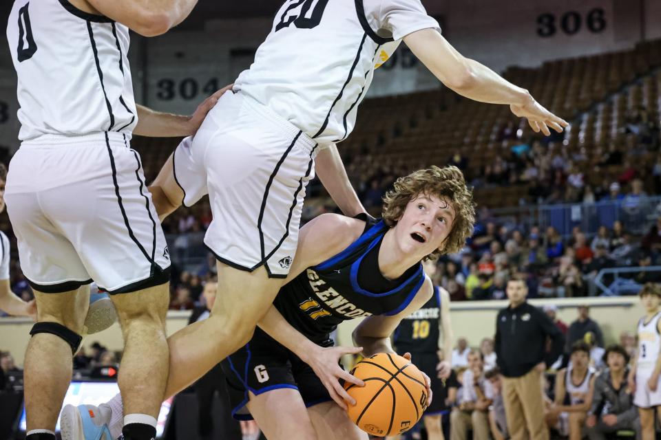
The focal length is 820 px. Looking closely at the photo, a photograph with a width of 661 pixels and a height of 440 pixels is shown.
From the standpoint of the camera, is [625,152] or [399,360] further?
[625,152]

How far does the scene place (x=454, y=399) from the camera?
10.6 m

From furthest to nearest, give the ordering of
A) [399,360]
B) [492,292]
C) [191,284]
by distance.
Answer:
[191,284] → [492,292] → [399,360]

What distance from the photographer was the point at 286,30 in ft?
12.8

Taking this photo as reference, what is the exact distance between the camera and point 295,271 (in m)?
3.96

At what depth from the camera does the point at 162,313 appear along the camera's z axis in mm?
3590

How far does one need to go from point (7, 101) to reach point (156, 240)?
25412 millimetres

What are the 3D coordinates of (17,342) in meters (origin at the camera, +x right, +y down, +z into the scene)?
(-5.61, 2.20, 14.77)

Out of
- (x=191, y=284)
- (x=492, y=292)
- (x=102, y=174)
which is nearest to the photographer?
(x=102, y=174)

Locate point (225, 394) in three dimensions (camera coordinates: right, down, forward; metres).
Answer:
(-1.07, 1.79, 8.43)

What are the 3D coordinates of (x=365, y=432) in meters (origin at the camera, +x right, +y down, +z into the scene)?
(0.19, 1.14, 4.42)

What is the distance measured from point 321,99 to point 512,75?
69.1 feet

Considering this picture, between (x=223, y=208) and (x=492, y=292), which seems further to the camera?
(x=492, y=292)

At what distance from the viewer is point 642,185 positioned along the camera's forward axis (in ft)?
49.2

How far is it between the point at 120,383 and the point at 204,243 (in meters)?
0.78

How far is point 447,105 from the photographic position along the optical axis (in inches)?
955

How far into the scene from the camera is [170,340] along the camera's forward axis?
3.64 meters

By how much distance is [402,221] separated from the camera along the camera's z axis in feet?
13.6

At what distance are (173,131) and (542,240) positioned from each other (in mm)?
11256

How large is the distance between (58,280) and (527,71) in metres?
21.7

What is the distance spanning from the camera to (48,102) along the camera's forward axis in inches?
137

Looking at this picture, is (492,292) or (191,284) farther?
(191,284)

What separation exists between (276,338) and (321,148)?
38.5 inches
